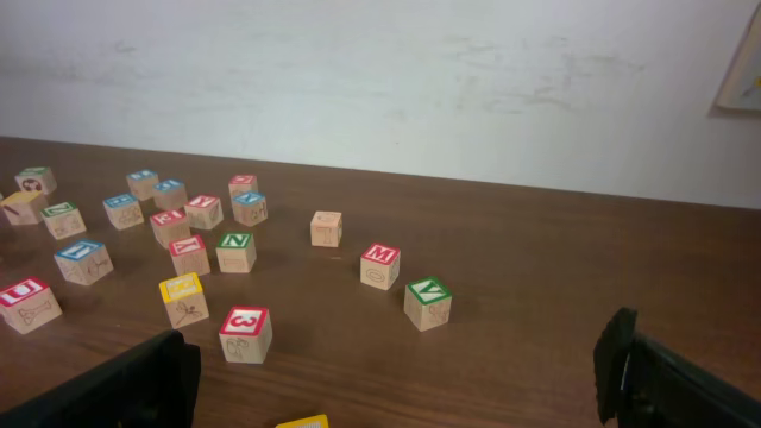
Distance from the claw tips to the block near [246, 327] is estimated at 22.6 cm.
Distance from the claw tips to the cube near [426, 293] is estimated at 24.3 cm.
